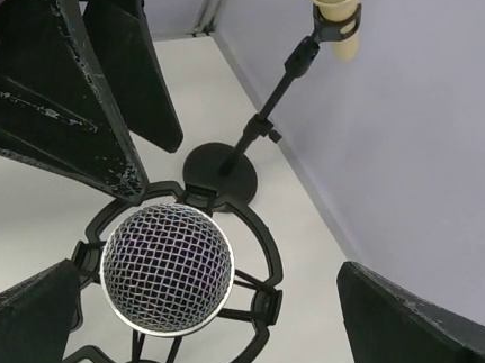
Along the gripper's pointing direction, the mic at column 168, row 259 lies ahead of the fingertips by 0.4 inches.
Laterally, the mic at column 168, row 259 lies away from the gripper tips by 0.6 inches to the left.
